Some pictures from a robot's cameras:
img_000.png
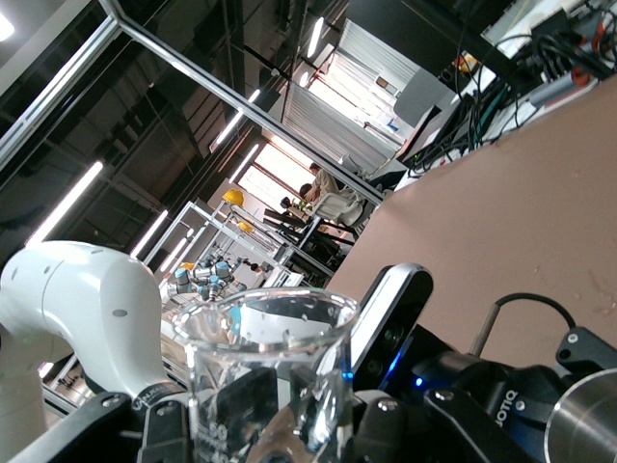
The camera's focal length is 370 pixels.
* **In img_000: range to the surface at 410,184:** 45.3 inches.
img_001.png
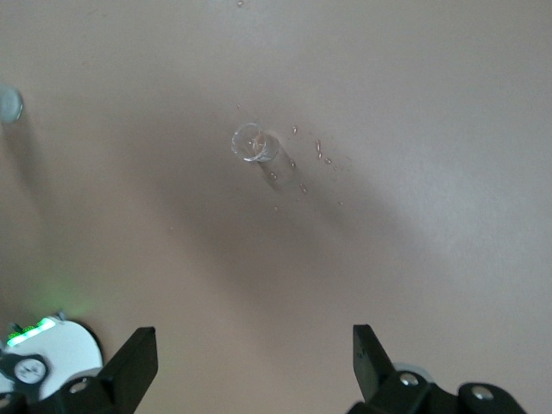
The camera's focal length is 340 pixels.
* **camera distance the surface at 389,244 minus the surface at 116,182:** -5.6 inches.
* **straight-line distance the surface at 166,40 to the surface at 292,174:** 12.4 inches.
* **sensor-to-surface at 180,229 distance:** 22.4 inches.
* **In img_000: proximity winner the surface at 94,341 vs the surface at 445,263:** The surface at 94,341.
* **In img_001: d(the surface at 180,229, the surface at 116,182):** 6.2 inches.
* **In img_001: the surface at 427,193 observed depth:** 17.4 inches.
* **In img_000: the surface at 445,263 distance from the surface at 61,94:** 54.1 inches.
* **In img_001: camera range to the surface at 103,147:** 24.0 inches.
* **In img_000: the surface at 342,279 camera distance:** 46.1 inches.
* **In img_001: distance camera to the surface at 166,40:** 21.7 inches.
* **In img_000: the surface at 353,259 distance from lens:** 47.9 inches.
